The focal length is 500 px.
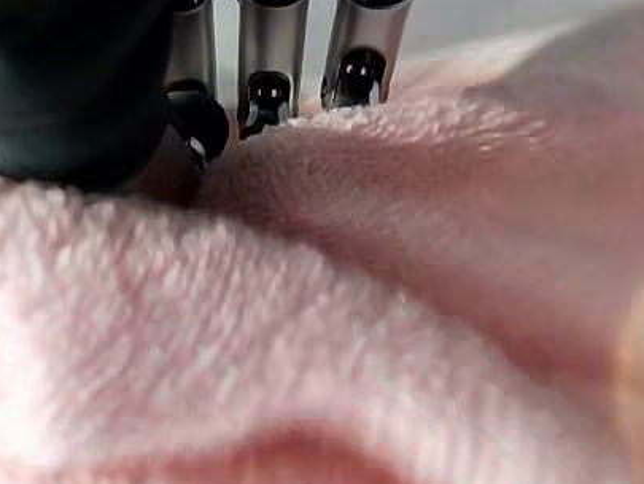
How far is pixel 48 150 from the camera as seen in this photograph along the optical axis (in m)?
0.088

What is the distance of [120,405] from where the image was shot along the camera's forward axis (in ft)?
0.349

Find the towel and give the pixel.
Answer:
(299, 331)

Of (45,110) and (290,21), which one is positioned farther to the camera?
(290,21)

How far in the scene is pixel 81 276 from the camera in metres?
0.100

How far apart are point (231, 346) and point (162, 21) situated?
69mm

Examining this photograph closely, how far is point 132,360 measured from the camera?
0.347 ft

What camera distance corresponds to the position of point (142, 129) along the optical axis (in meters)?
0.096

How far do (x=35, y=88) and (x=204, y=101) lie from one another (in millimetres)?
65

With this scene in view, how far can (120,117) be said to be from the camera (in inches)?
3.46

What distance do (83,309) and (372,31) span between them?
0.097m

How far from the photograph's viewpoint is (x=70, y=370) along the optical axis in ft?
0.331

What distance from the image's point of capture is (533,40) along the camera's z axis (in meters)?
0.178

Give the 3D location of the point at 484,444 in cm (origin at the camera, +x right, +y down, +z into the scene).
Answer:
(3.5, 4.5, 12.5)

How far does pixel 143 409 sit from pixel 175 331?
19 mm

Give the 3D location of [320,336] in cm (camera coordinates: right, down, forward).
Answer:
(-0.1, 2.1, 11.9)
